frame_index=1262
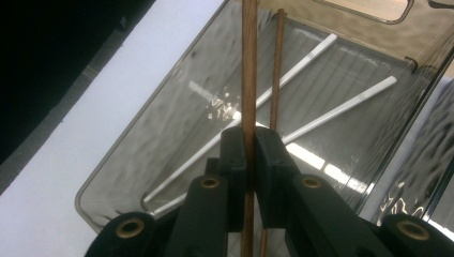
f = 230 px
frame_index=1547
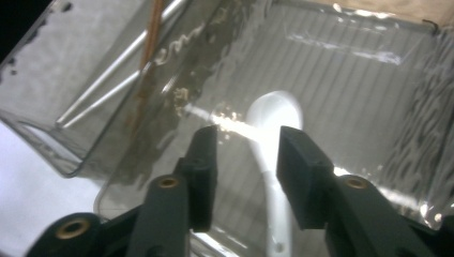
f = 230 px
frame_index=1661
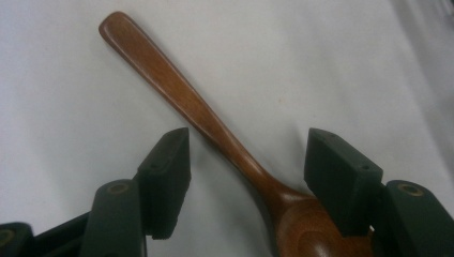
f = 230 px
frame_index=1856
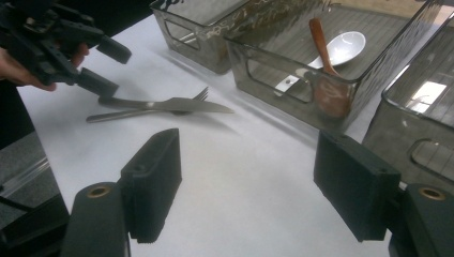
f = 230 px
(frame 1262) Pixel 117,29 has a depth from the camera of 46.9 inches.
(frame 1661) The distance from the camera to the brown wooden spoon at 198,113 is 4.2 inches.
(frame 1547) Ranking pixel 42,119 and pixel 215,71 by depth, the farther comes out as pixel 42,119.
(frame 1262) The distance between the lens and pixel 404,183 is 6.2 inches.
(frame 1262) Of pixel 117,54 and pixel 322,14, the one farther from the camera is pixel 117,54.
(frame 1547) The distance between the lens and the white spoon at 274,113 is 8.3 inches.
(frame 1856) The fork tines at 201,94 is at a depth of 12.3 inches.
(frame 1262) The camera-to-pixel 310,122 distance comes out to 8.2 inches.
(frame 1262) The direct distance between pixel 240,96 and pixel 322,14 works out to 4.5 inches.
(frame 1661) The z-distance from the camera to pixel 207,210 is 4.5 inches.
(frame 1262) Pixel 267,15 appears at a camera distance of 10.0 inches.
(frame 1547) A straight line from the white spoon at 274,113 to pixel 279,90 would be 1.0 inches long.
